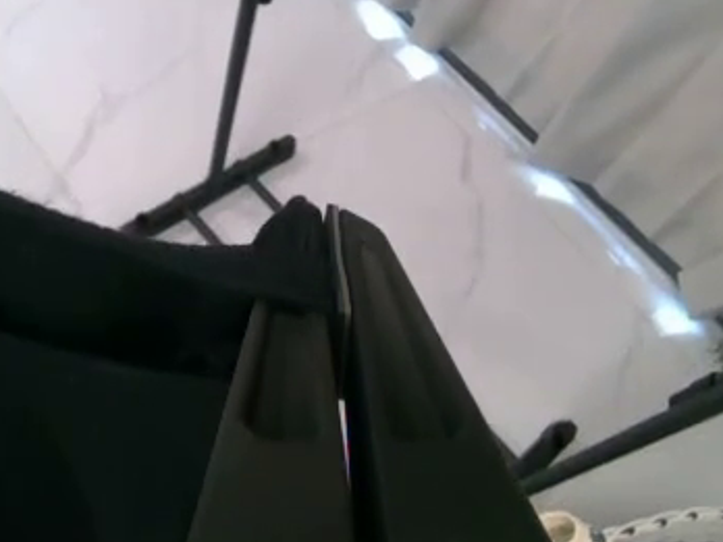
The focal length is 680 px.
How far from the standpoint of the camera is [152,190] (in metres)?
1.205

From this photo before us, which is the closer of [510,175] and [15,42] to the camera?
[15,42]

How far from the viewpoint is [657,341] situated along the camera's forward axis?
138.2cm

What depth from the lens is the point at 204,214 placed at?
1.208m

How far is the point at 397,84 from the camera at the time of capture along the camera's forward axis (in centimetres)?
153.0

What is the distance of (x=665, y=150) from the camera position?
1374 millimetres

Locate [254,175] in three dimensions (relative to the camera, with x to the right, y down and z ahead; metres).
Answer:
(-0.206, -0.182, 1.275)

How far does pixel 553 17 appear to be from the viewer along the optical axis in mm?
1423

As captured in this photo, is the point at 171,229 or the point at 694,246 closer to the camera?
the point at 171,229

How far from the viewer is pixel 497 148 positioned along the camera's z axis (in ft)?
4.970

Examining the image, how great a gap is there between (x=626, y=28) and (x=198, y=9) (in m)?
0.870

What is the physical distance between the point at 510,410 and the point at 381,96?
0.715 m

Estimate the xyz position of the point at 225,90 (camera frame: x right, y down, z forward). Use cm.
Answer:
(-20.6, -27.3, 99.6)

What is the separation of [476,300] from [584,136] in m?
0.414

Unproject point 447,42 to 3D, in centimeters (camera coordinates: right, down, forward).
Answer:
(19.0, -51.6, 155.0)

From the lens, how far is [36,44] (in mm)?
1282

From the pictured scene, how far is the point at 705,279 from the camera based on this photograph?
1372 millimetres

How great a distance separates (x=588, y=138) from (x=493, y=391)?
1.838 ft

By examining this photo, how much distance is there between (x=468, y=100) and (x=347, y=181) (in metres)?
0.396

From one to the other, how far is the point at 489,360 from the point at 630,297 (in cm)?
36.3

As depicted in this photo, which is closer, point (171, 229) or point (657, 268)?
point (171, 229)
